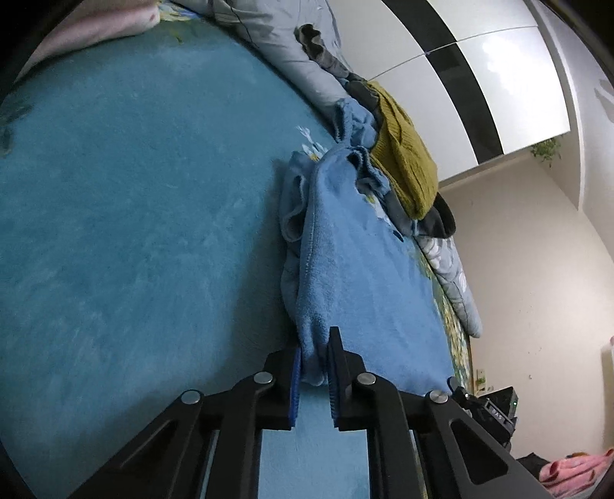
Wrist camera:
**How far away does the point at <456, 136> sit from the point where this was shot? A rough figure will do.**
I'd estimate 1326 mm.

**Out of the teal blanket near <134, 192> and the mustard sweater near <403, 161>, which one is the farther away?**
The mustard sweater is further away.

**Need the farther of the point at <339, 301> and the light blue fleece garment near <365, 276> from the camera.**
That would be the light blue fleece garment near <365, 276>.

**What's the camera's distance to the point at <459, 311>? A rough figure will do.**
About 764 mm from the camera.

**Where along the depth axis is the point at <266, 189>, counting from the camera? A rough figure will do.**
That's 177 mm.

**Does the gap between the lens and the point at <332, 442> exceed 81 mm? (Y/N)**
Y

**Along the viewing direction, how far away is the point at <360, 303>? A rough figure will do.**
I'd estimate 171 mm.

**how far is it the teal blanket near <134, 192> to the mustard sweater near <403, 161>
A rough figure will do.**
Best guess: 432 mm.

